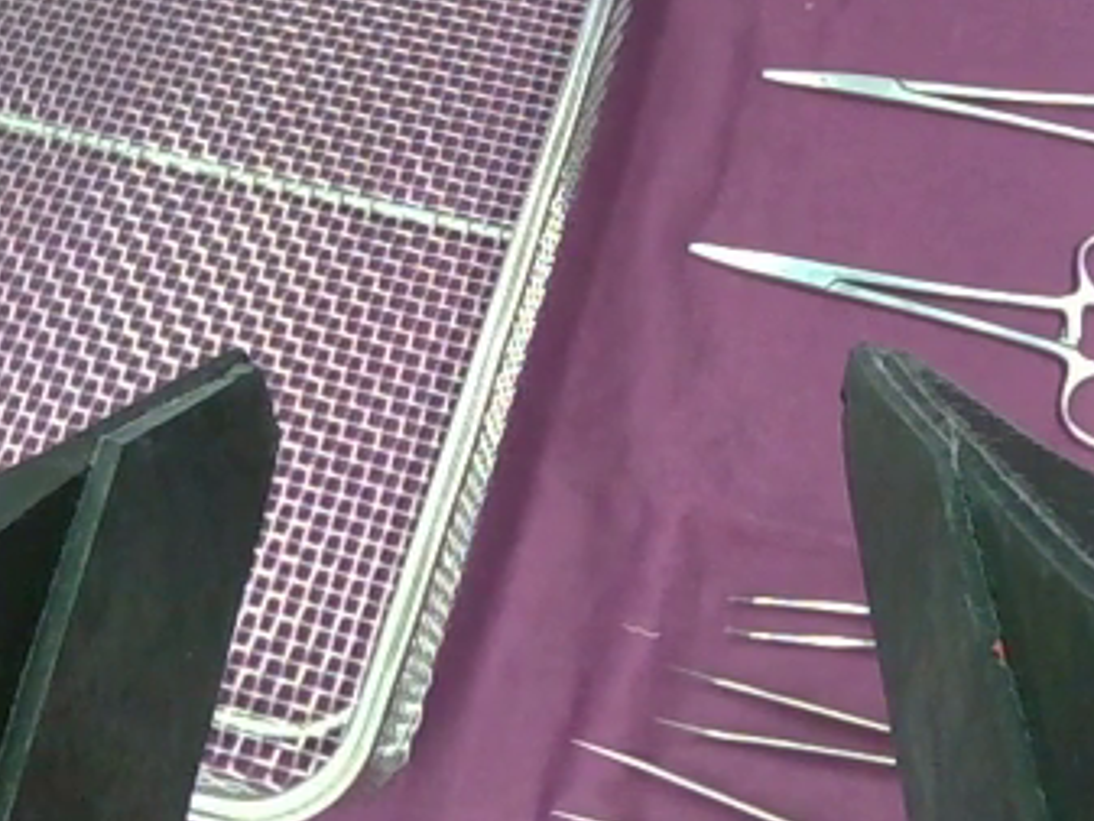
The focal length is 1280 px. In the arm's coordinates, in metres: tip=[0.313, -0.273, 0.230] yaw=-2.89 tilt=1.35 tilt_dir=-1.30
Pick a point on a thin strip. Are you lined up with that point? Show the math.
Thin strip: at (608, 754)
Spot straight below the gripper: (644, 653)
Error right in the picture ≈ -0.010 m
Error up in the picture ≈ -0.024 m
Picture right, in the arm's axes = (cos(yaw), sin(yaw)) = (cos(-2.89), sin(-2.89)) = (-0.969, -0.249)
Picture up, in the arm's axes = (-sin(yaw), cos(yaw)) = (0.249, -0.969)
Move = error right × picture right + error up × picture up = -0.010 × (-0.969, -0.249) + (-0.024) × (0.249, -0.969) = (0.004, 0.026) m
Target = tip + move = (0.313, -0.273) + (0.004, 0.026) = (0.317, -0.247) m
Length of the move = √(0.004² + 0.026²) = 0.026 m
Lined up (within 0.02 m)? 0.026 ≥ 0.02, so no
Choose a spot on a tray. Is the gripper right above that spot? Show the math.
Tray: at (183, 24)
Spot straight below the gripper: (644, 653)
Error right in the picture ≈ -0.150 m
Error up in the picture ≈ 0.201 m
Picture right, in the arm's axes = (cos(yaw), sin(yaw)) = (cos(-2.89), sin(-2.89)) = (-0.969, -0.249)
Picture up, in the arm's axes = (-sin(yaw), cos(yaw)) = (0.249, -0.969)
Move = error right × picture right + error up × picture up = -0.150 × (-0.969, -0.249) + 0.201 × (0.249, -0.969) = (0.195, -0.157) m
Target = tip + move = (0.313, -0.273) + (0.195, -0.157) = (0.508, -0.430) m
Length of the move = √(0.195² + (-0.157)²) = 0.250 m
Lined up (within 0.02 m)? 0.250 ≥ 0.02, so no
